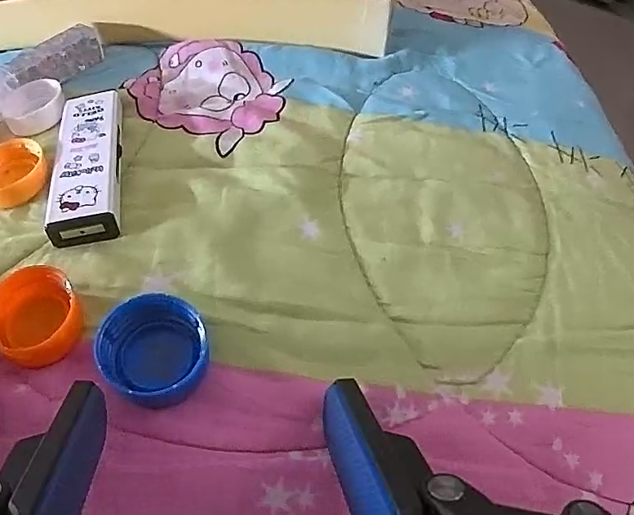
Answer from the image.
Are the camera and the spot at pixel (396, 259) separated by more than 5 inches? Yes
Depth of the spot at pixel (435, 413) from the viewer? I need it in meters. 0.131
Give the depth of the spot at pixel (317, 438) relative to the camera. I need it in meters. 0.124
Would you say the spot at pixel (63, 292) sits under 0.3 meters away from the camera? Yes
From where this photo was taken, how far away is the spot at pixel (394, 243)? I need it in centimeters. 16.7
